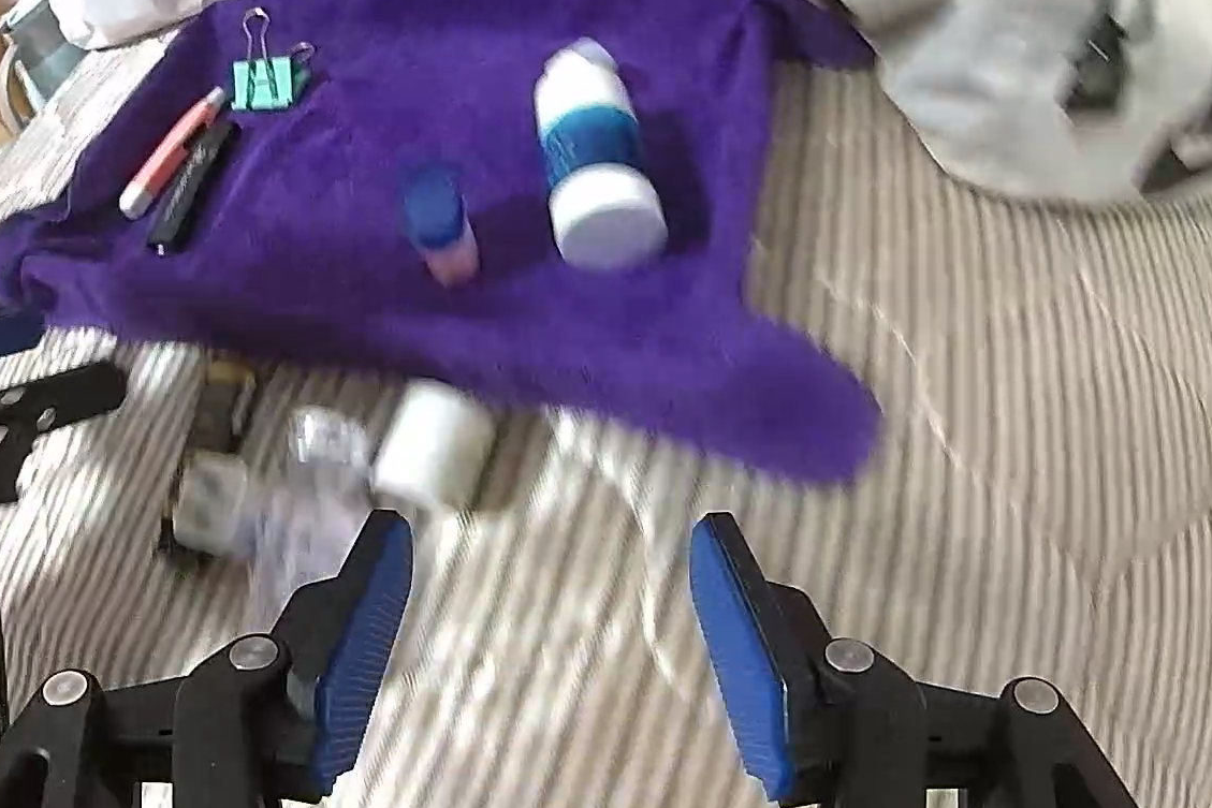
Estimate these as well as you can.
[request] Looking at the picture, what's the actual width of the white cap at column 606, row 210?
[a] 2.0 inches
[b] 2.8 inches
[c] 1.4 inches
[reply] [c] 1.4 inches
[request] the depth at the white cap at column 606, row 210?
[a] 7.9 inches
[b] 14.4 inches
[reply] [a] 7.9 inches
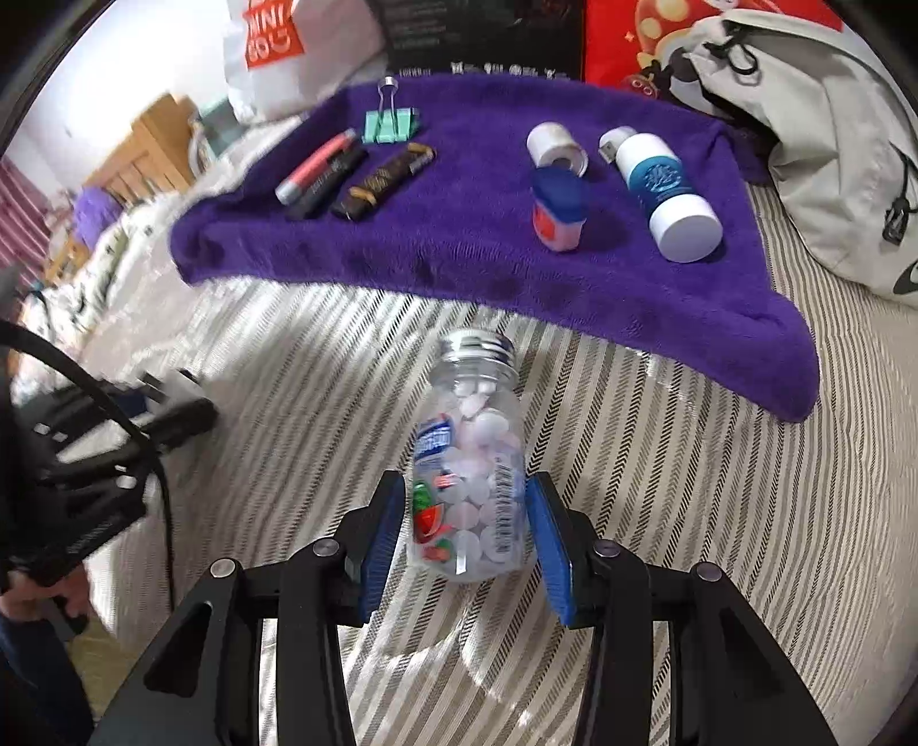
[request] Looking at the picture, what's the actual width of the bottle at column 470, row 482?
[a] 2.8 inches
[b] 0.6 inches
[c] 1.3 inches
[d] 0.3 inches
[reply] [c] 1.3 inches
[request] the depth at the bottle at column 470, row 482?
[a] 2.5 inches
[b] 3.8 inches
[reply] [b] 3.8 inches
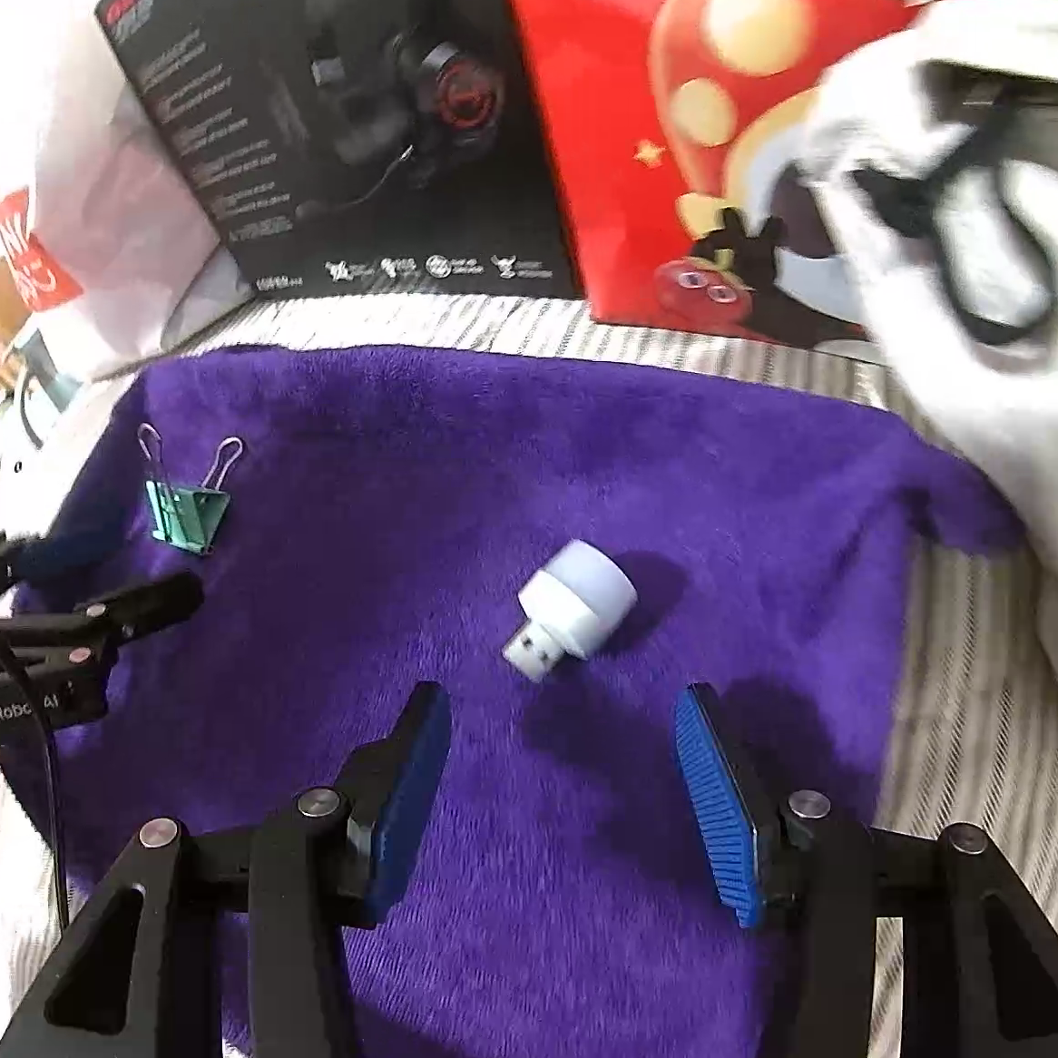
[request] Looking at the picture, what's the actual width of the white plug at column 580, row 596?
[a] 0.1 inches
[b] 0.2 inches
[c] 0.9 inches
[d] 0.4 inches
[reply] [c] 0.9 inches
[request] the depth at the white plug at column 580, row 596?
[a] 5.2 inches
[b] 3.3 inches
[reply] [a] 5.2 inches
